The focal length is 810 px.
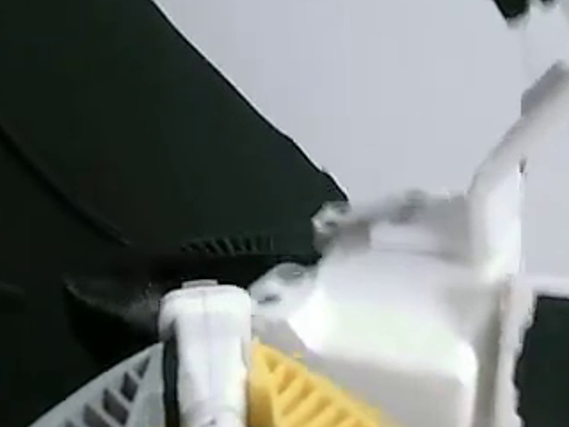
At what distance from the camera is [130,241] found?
396 mm

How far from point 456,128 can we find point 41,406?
1.626 feet

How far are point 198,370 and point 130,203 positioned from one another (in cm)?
30.0

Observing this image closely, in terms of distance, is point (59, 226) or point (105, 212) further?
point (105, 212)

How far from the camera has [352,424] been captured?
0.11 meters

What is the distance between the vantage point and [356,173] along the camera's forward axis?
731 mm

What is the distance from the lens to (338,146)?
28.86 inches

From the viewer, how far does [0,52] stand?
0.36 metres

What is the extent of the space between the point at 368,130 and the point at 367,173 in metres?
0.04

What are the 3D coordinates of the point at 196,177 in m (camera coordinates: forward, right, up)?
(0.509, -0.056, 0.023)

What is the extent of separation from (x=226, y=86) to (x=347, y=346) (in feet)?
1.68

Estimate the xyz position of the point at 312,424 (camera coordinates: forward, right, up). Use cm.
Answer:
(10.9, 0.4, -2.8)

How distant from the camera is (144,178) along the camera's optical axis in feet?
1.45

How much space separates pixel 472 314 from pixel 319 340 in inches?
1.23

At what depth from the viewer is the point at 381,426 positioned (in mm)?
108

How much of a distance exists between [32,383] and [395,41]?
506mm

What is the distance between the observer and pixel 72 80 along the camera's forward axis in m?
0.41

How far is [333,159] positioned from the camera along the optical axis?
2.412 feet

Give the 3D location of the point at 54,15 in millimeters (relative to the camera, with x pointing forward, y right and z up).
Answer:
(427, -123, 106)
